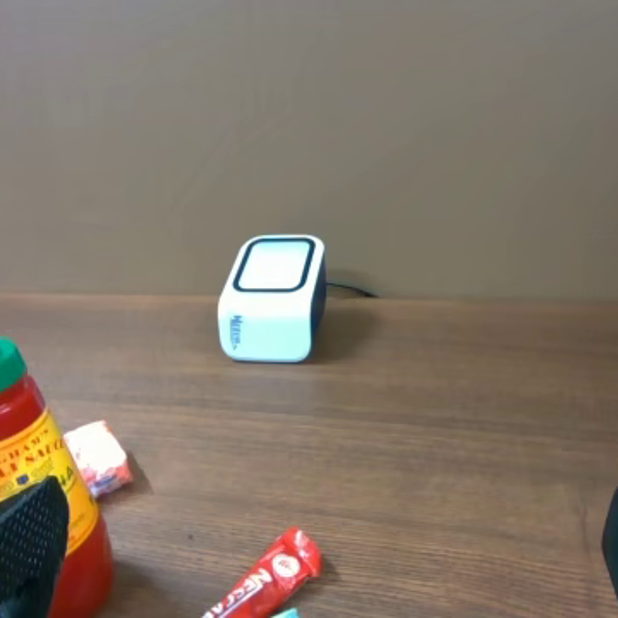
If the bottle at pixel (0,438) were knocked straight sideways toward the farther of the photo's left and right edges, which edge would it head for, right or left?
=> right
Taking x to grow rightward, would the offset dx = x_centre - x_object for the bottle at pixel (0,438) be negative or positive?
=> positive
